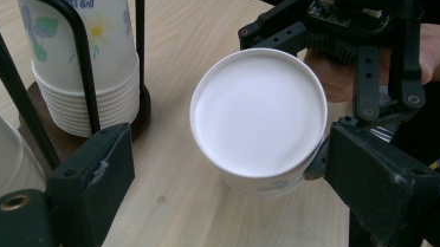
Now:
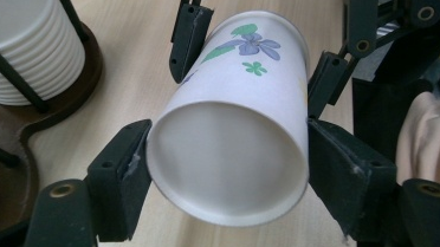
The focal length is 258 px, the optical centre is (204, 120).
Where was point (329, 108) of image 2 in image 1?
[330, 193]
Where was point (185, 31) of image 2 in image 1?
moved
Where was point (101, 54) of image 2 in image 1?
[150, 109]
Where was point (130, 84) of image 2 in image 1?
[169, 138]
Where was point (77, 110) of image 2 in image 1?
hidden
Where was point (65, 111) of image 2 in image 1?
hidden
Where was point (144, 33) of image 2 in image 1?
[187, 99]
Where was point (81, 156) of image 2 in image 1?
hidden
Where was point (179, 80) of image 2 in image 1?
hidden
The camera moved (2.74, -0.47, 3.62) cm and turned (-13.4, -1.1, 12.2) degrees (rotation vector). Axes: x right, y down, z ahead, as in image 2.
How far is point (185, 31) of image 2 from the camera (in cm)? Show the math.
Same point in image 1: it moved, so can't triangulate
Depth by eye: about 12.8 cm
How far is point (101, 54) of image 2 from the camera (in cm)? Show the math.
Same point in image 1: (150, 109)
Lens distortion: small
With the camera's turn undone = (150, 109) rotated by (13.4, 1.1, -12.2) degrees = (146, 59)
Disparity in x = 146 - 101 = 45 px
Pixels from centre = 146 - 204 = -58 px
Depth = (focal length * move right - pixels from centre * move ahead) / disparity = (258 * 2.74 - (-58) * 3.62) / 45 = (706.92 - (-209.96)) / 45 = 916.88 / 45 = 20.4 cm
